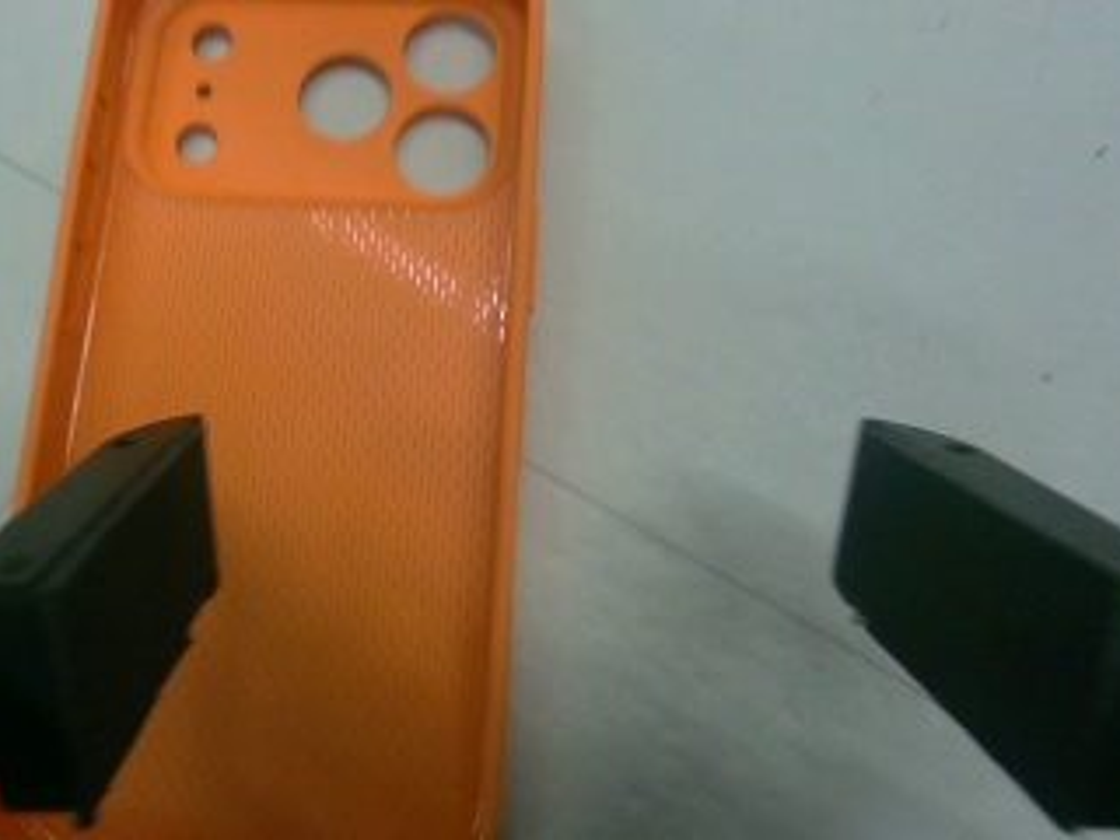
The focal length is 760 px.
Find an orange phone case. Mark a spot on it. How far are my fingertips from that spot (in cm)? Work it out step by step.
Where the fingertips would meet: pixel (514, 463), depth ≈ 11.2 cm
Orange phone case: pixel (292, 299), depth ≈ 12.9 cm
Ahead = object depth - fingertip depth = 12.9 - 11.2 = 1.7 cm
Right of the fingertips ≈ -3.6 cm
Down from the fingertips ≈ -2.7 cm
Distance = √(ahead² + right² + down²) = √(1.7² + (-3.6)² + (-2.7)²) = 4.8 cm
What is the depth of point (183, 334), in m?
0.13
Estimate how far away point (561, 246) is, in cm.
13.1
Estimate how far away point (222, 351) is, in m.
0.13
